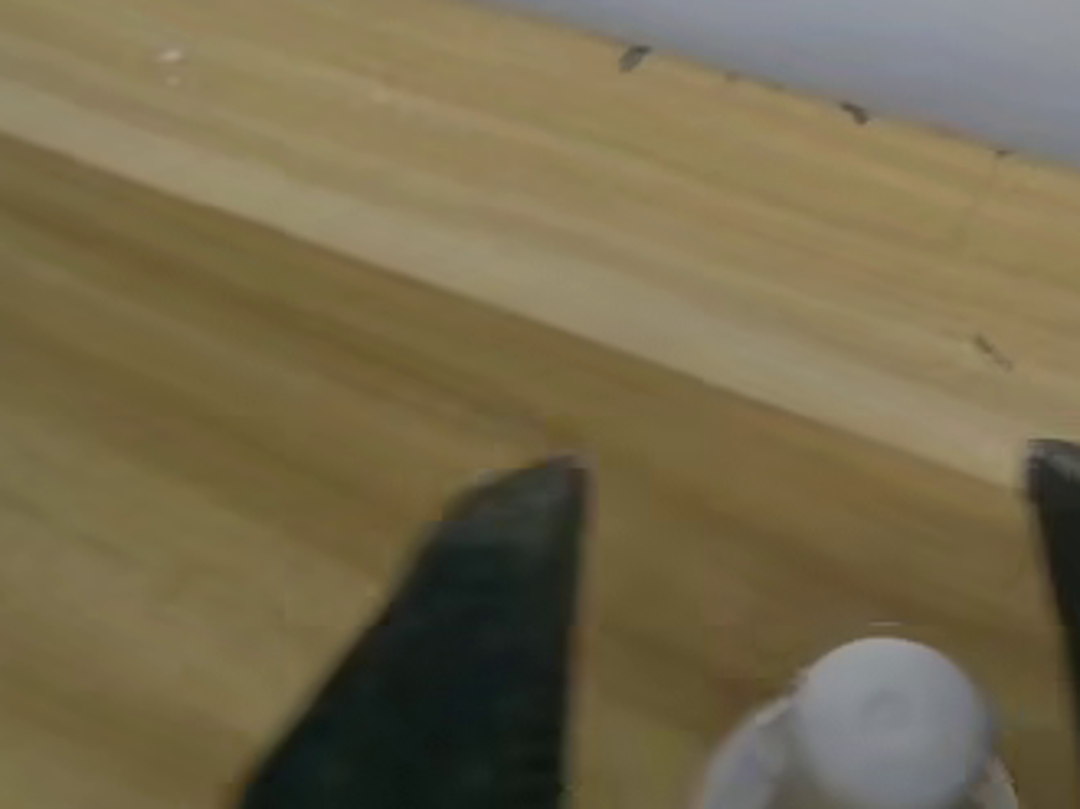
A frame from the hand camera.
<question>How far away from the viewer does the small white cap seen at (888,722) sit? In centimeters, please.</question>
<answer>9.1 centimeters.</answer>
